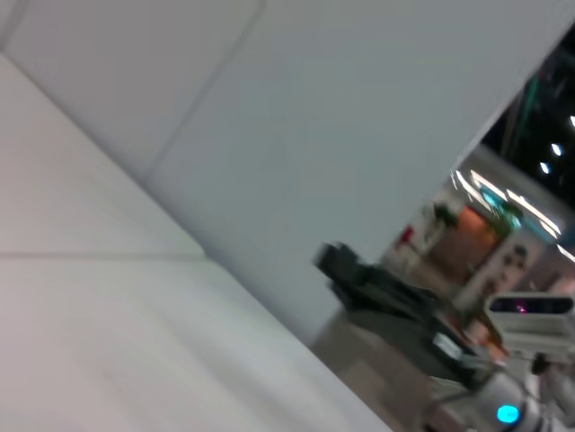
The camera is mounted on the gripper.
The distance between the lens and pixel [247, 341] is 67 cm.
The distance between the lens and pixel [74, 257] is 56 cm.
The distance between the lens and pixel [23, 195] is 60 cm.
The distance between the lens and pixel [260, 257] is 83 cm.
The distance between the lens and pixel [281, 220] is 82 cm.
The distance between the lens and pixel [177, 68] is 88 cm.
